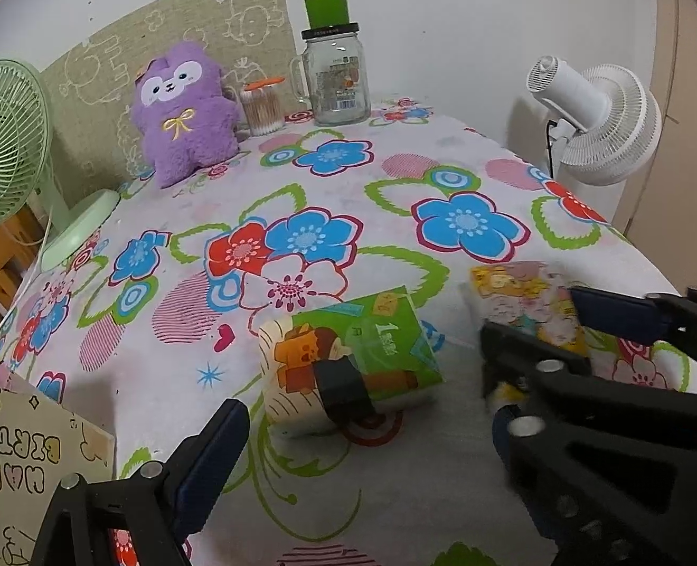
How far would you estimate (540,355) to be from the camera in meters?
0.089

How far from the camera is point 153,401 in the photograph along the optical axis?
154mm

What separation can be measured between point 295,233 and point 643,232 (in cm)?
124.4

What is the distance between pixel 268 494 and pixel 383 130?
1.249 feet

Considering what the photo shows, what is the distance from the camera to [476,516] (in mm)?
95

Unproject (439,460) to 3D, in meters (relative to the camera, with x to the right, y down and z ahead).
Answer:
(0.036, 0.072, 0.115)

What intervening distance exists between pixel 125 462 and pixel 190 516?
0.365 ft

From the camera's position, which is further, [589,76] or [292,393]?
[589,76]

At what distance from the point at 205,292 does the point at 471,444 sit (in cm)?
18.5

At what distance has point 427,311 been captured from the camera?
0.168 metres

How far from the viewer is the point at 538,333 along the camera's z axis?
11.8 cm

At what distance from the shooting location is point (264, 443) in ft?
0.427

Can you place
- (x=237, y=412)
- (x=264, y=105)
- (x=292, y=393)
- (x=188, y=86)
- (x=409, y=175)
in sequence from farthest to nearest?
1. (x=264, y=105)
2. (x=188, y=86)
3. (x=409, y=175)
4. (x=292, y=393)
5. (x=237, y=412)

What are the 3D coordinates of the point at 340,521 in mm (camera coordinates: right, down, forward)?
(-5, 93, 103)

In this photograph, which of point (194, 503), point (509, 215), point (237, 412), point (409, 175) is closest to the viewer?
point (194, 503)

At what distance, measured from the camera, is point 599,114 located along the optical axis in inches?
16.36

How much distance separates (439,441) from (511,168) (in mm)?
261

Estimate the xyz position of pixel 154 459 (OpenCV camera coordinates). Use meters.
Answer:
(-0.104, 0.088, 0.129)

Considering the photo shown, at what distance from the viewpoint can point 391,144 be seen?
0.328 meters

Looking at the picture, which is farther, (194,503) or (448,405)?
(448,405)

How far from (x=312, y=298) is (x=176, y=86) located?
36.8cm

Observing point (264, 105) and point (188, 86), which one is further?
point (264, 105)

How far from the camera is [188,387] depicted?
0.157 meters
